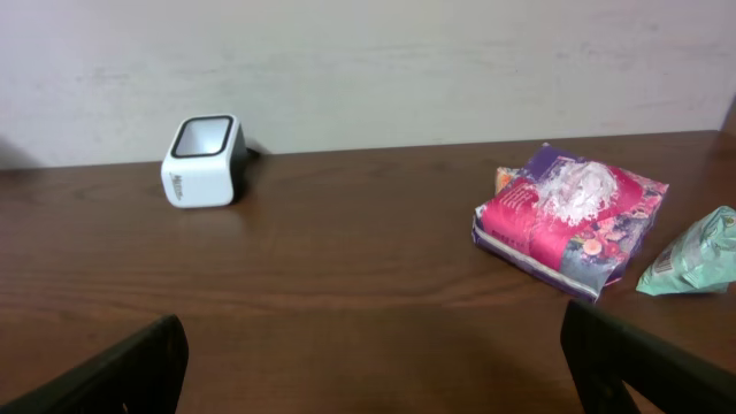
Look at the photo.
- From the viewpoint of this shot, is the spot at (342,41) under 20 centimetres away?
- no
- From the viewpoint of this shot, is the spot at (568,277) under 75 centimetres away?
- yes
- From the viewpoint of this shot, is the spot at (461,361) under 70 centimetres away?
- yes
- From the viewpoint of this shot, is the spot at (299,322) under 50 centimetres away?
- yes
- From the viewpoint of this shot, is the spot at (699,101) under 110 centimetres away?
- yes
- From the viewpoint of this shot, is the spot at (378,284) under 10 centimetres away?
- no
